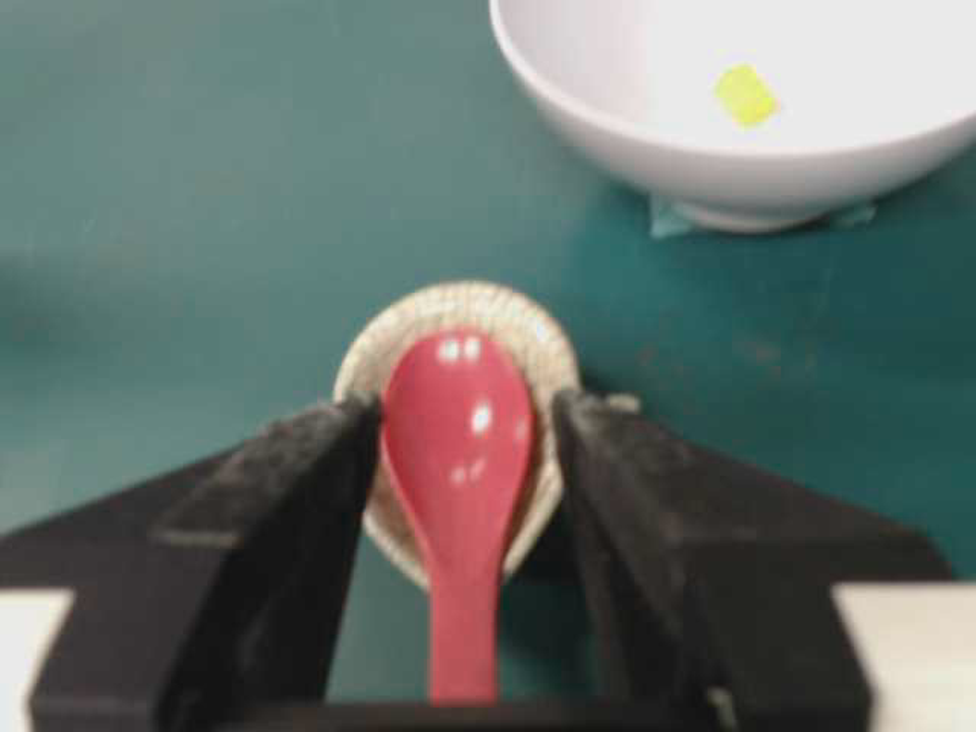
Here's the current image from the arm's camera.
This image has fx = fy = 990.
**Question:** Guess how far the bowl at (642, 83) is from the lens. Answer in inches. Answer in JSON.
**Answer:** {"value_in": 12.6}

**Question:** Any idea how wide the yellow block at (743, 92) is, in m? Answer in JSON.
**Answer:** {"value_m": 0.013}

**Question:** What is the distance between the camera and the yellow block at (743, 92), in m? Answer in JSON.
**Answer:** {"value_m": 0.304}

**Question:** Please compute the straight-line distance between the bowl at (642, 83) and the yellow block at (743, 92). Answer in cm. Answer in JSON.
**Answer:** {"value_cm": 3.3}

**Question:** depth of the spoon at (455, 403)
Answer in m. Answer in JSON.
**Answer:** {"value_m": 0.249}

